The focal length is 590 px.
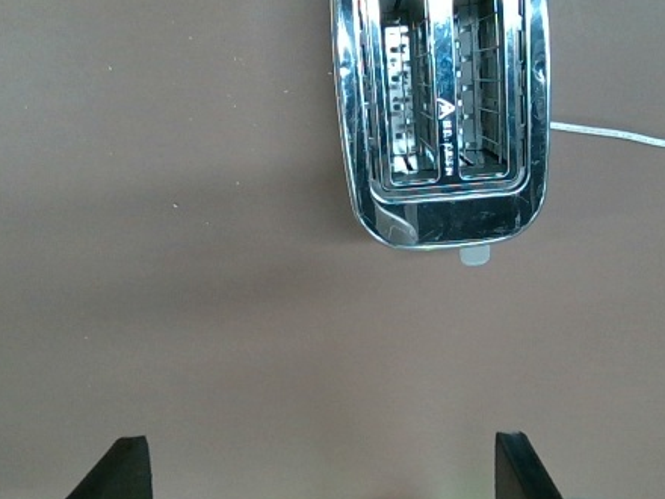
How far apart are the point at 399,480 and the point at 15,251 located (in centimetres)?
52.1

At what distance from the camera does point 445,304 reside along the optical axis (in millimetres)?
652

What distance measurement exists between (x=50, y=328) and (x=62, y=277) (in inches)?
2.64

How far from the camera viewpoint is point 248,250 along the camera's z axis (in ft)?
2.130

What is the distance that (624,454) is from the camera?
68.9 centimetres

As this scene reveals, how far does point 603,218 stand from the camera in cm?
61.2

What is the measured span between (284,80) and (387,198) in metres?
0.222

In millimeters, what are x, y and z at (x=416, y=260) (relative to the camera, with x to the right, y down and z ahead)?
(92, 12, 640)

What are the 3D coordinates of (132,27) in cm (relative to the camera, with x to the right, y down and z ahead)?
(-20.1, -22.4, 59.1)

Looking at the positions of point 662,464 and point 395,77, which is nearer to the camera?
point 395,77

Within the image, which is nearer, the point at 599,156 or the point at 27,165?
the point at 599,156

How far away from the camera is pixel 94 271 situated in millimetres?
669

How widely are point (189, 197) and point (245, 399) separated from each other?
24.8cm

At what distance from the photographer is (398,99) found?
0.513 m

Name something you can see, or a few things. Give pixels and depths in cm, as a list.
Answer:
- toaster (442,71): 41.7 cm

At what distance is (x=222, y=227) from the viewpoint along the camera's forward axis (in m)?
0.644

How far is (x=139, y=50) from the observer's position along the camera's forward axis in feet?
1.959

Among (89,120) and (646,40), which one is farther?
(89,120)
